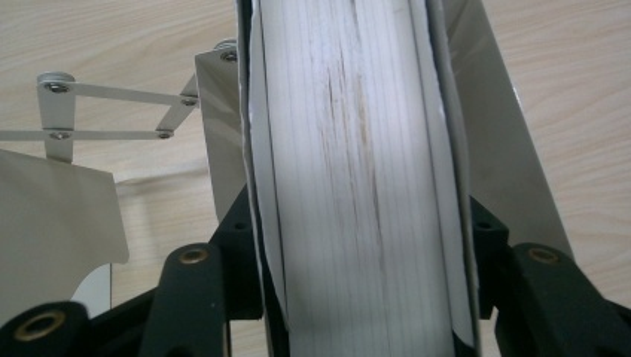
[request] Say the depth of the point at [159, 69]. Use cm.
[reply] 29.4 cm
[request] What distance is the point at [204, 203] from the camera at? Use cm.
[reply] 27.8 cm
[request] Of the point at [6, 168] and the point at [70, 27], which is a longer way from the camera?
[reply] The point at [70, 27]
[request] What distance is the point at [225, 63] from the camera at? Use cm.
[reply] 14.1 cm
[request] What's the depth of the point at [235, 33] in this frame? Use cm.
[reply] 29.4 cm
